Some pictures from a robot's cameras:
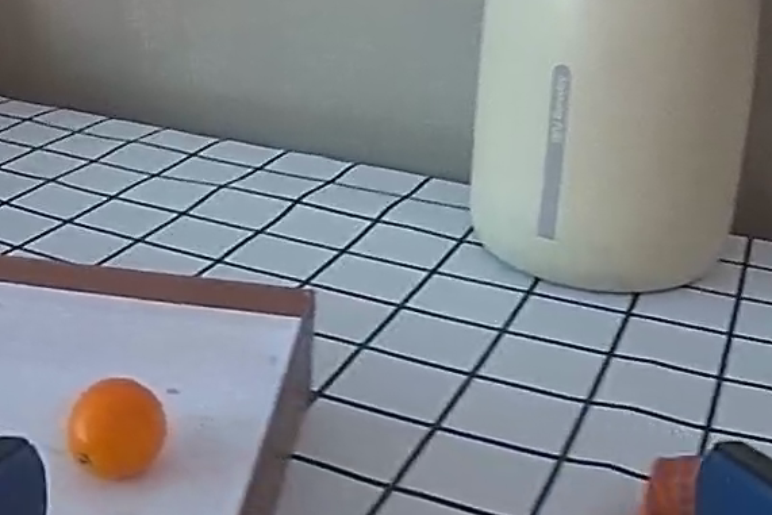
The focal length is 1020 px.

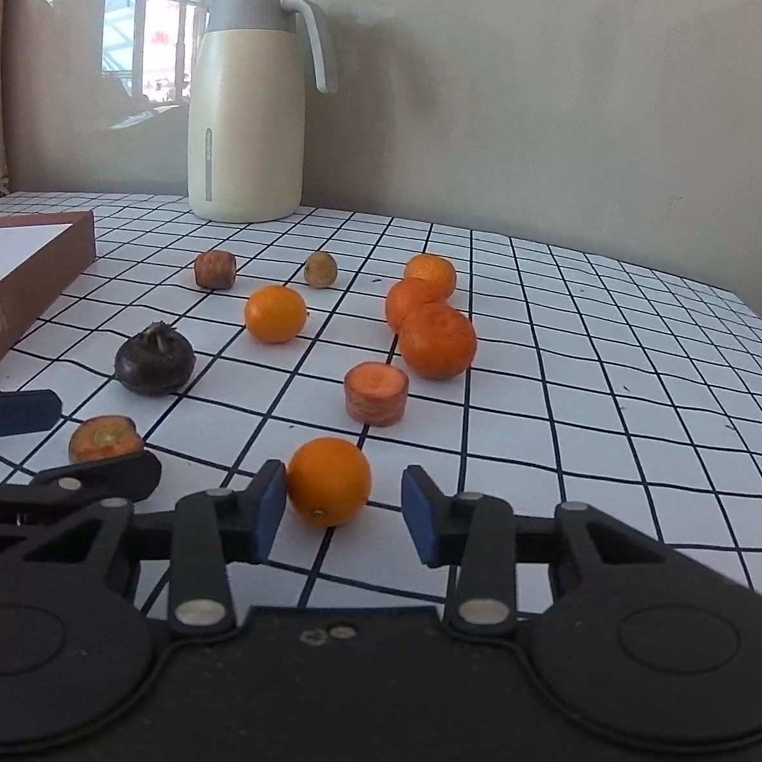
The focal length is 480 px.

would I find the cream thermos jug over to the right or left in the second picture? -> Left.
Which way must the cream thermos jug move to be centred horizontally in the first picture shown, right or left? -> Left.
